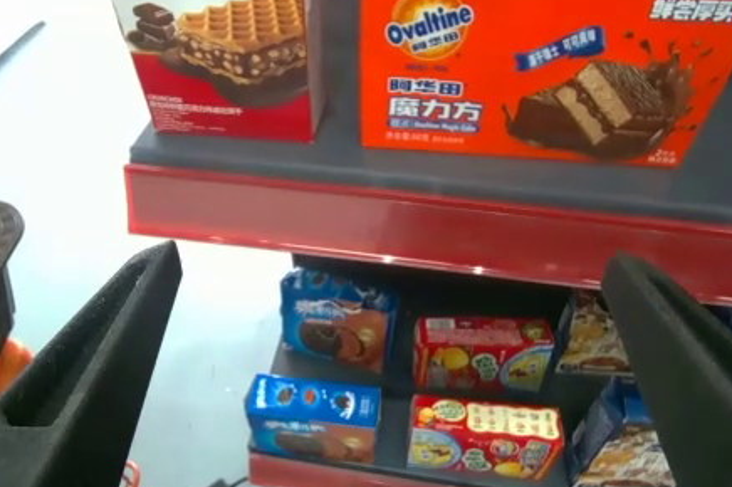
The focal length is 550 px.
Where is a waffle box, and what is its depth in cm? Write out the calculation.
Pixel: (222, 44)
Opposite edges: (135, 64), (319, 64)
Size in pixels = 319 - 135 = 184 px
Actual size ≈ 10.0 cm
Depth = focal length × actual size / size in pixels = 550 × 10.0 / 184 = 29.9 cm
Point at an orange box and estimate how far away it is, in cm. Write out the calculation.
Pixel: (543, 73)
Opposite edges: (361, 77), (729, 77)
Size in pixels = 729 - 361 = 368 px
Actual size ≈ 17.3 cm
Depth = focal length × actual size / size in pixels = 550 × 17.3 / 368 = 25.9 cm
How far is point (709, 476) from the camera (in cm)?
9.0
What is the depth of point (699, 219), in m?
0.279
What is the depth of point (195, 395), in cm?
134.0
